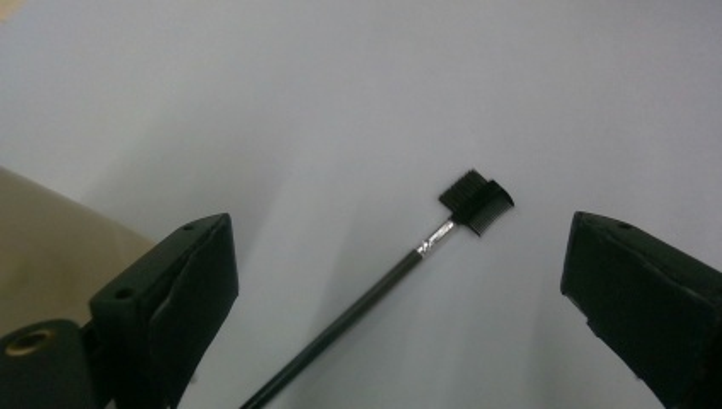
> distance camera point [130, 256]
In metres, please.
About 0.128 m
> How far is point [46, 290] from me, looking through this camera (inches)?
About 4.0 in
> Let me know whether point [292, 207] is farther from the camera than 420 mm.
No
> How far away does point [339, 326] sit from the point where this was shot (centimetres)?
About 15.1 cm
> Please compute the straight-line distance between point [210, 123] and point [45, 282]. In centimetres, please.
About 11.4 cm
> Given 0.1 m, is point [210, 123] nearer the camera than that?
No
